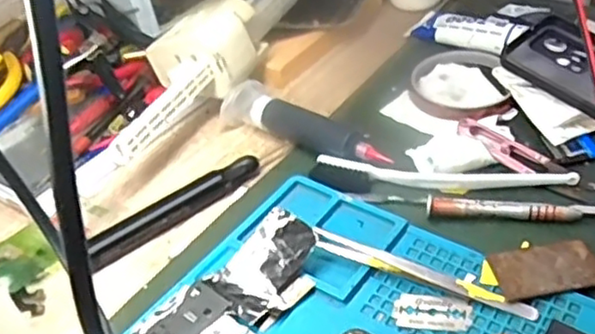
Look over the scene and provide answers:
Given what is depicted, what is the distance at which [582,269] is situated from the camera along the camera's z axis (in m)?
0.343

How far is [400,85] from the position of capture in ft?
1.661

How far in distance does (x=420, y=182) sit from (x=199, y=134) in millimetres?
174

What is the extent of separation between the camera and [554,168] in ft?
1.340

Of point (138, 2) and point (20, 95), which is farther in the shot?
point (138, 2)

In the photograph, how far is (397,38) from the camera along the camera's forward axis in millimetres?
572

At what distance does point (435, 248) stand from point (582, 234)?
0.088 m

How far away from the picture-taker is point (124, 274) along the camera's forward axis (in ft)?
1.316

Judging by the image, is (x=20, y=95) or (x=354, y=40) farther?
(x=354, y=40)

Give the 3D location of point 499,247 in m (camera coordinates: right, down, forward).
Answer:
(0.117, 0.047, 0.369)

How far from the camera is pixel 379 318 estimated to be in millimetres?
344

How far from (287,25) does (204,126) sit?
12.3cm

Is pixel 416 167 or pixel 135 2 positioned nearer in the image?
pixel 416 167

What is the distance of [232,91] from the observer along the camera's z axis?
492mm

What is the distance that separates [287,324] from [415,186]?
125 millimetres

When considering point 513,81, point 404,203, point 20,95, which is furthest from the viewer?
point 20,95

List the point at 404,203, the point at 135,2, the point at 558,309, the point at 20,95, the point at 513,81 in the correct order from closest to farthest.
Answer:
the point at 558,309 → the point at 404,203 → the point at 513,81 → the point at 20,95 → the point at 135,2

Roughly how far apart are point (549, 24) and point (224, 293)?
0.321 m

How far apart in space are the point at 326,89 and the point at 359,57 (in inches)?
2.14

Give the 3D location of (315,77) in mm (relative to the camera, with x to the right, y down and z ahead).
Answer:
(15, -72, 533)

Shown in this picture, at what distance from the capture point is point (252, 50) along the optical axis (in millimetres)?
493

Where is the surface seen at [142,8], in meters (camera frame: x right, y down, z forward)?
(-0.126, -0.132, 0.570)

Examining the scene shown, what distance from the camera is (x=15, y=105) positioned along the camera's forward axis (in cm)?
50.5
